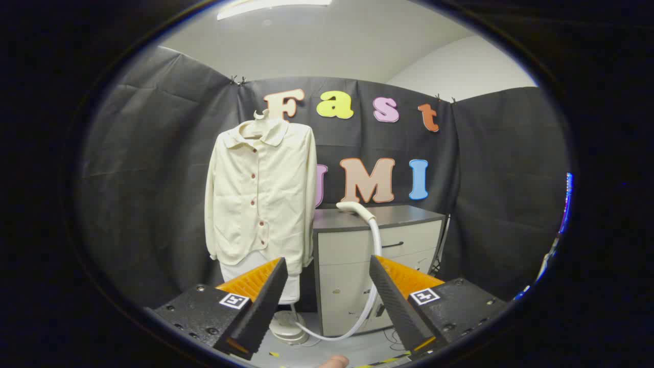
In terms of distance to the camera, between the cabinet at pixel x=351, y=251 and the spot at x=243, y=115 the larger belongs to the spot at x=243, y=115.
In this photo, of the spot at x=328, y=98 and the spot at x=387, y=221, the one closer to the camera is the spot at x=387, y=221.
distance from the cabinet at pixel x=351, y=251 to the spot at x=328, y=98 is roughly 101.3 cm
The photo places the spot at x=334, y=298 at a depth of 53.2 cm.
From the camera's viewpoint, the closer of the spot at x=423, y=246 and the spot at x=373, y=103 is the spot at x=423, y=246.
The distance between the lens and the spot at x=303, y=217 is 53.6 cm.
